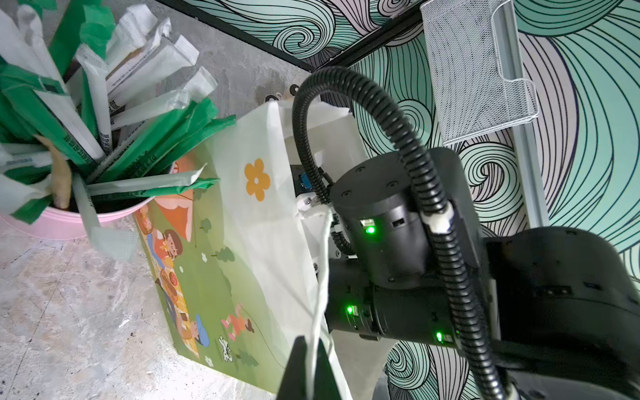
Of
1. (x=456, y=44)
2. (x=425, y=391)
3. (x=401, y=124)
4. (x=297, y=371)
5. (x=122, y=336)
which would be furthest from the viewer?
(x=425, y=391)

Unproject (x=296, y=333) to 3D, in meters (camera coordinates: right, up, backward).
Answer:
(-0.015, -0.081, -0.156)

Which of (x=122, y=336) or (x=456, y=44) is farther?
(x=456, y=44)

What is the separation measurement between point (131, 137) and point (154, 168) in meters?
0.03

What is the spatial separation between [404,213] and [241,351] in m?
0.18

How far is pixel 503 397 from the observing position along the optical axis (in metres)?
0.11

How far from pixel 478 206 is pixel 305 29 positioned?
56.0 centimetres

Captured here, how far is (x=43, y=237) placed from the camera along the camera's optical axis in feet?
0.74

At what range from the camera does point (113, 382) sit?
0.832 feet

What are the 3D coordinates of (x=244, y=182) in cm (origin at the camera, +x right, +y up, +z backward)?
(-5.2, 1.1, -16.5)

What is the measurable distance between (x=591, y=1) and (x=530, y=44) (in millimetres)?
87

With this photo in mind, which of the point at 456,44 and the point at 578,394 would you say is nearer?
the point at 578,394

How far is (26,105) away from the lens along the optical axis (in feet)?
0.39

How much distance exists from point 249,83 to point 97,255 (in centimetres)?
37.9

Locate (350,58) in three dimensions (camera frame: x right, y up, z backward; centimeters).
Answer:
(8.2, 37.1, -70.7)

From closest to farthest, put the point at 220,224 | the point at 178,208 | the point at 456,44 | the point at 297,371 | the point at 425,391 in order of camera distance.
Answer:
the point at 297,371, the point at 220,224, the point at 178,208, the point at 456,44, the point at 425,391

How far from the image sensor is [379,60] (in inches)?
26.75

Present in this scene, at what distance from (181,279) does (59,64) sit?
0.18 m

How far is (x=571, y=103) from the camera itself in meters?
0.49

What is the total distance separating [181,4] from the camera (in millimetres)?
417

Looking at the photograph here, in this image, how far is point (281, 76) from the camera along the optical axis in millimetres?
583

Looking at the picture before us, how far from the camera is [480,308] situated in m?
0.12

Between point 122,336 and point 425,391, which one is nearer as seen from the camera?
point 122,336
